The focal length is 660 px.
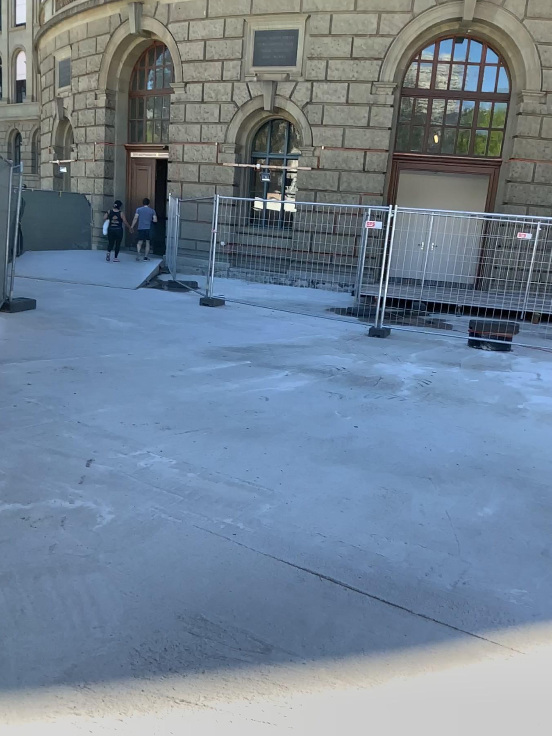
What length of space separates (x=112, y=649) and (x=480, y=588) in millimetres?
1502

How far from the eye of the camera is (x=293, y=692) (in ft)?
6.58

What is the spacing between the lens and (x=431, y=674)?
2.15 meters

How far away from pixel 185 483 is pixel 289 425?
138 centimetres

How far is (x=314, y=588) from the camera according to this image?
258 centimetres

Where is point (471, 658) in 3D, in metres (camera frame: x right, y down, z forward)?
(0.67, 1.00, 2.25)

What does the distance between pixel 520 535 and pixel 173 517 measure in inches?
67.7

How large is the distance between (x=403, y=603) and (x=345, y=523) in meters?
0.71

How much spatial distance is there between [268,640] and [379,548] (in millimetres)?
907

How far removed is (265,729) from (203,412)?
317 cm

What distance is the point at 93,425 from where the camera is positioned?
4375 mm

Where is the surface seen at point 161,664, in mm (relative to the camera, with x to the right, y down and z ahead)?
(-360, 932, 2061)

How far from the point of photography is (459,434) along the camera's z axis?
4936 mm

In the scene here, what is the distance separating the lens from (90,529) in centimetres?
291

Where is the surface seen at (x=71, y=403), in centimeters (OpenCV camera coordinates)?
(-148, 26, 478)

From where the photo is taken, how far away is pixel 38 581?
247cm

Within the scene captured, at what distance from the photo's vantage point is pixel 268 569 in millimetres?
2694

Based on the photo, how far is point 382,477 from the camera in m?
3.91
